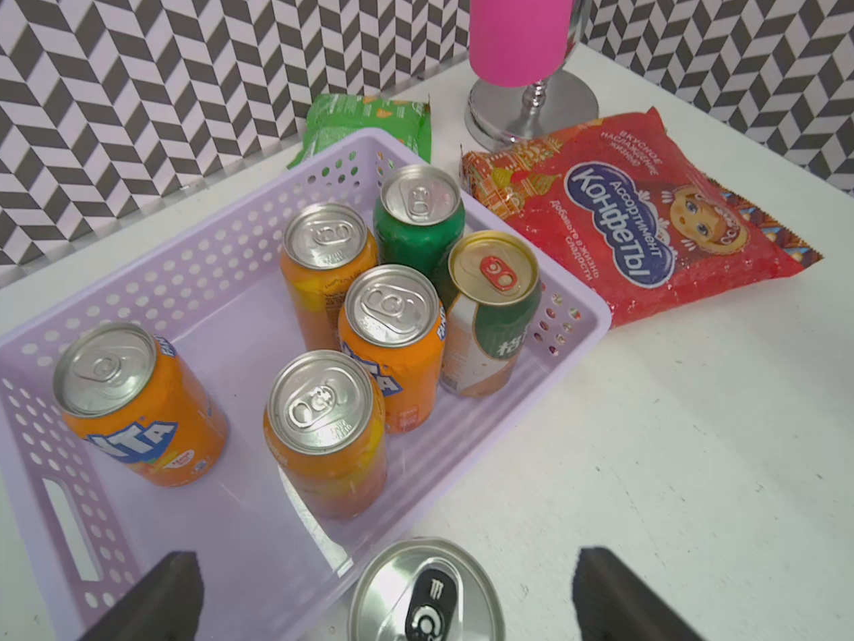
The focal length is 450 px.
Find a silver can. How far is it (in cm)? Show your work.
Pixel: (427, 627)
Opposite edges: (350, 608), (501, 608)
Apparent span = 501 − 350 = 151 px
Physical span ≈ 5.5 cm
Distance = focal length × physical span ÷ apparent span = 450 × 5.5 ÷ 151 = 16.4 cm
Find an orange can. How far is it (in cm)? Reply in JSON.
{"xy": [131, 394], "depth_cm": 23.8}
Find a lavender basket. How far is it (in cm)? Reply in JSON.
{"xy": [202, 293], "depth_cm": 38.5}
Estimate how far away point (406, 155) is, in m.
0.380
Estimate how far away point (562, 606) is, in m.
0.283
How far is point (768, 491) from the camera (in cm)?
31.6
